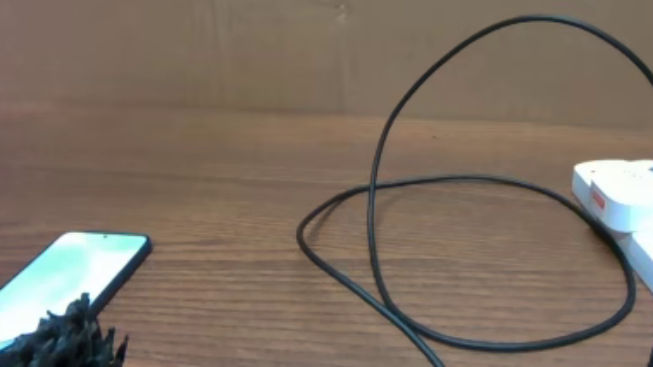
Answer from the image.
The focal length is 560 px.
Depth to the surface at (305, 31), please. Measure in cm. Answer: 61.6 cm.
Depth of the surface at (614, 340) from the viewer, in cm? Answer: 31.9 cm.
which is nearer, the surface at (340, 154) or the surface at (279, 102) Answer: The surface at (340, 154).
Estimate the distance from the camera to the surface at (254, 343). Measure in cm. Answer: 35.3 cm.
Depth estimate for the surface at (240, 61), please. Measure in cm. Answer: 65.7 cm.
Quick sanity check: the surface at (629, 152) more than 40 cm out from the camera? Answer: Yes.
Estimate the distance that separates the surface at (340, 154) and the surface at (240, 61). Measure in cm. Answer: 18.7 cm.
